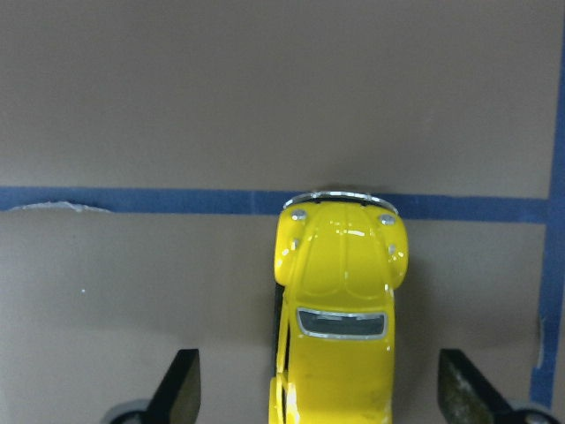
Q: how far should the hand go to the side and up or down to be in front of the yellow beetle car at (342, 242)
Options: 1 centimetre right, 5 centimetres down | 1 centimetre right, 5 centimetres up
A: 1 centimetre right, 5 centimetres up
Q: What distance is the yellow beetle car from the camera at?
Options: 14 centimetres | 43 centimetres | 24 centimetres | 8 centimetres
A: 14 centimetres
